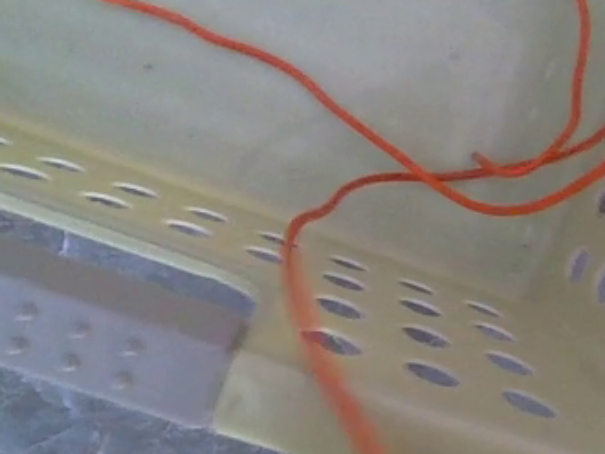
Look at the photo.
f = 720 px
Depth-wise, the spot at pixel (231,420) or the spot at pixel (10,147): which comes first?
spot at pixel (231,420)
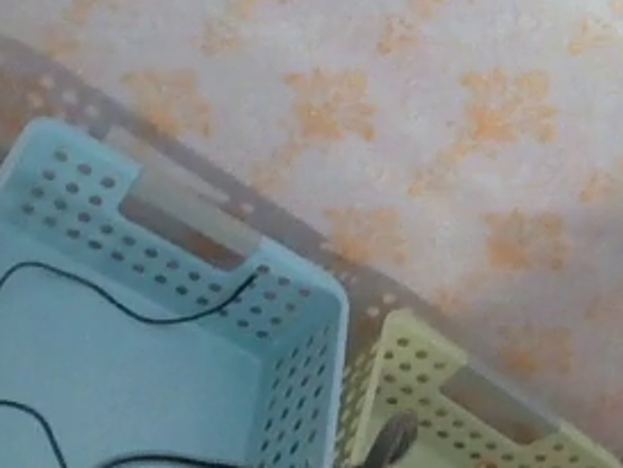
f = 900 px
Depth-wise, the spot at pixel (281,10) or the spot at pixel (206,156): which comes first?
spot at pixel (281,10)
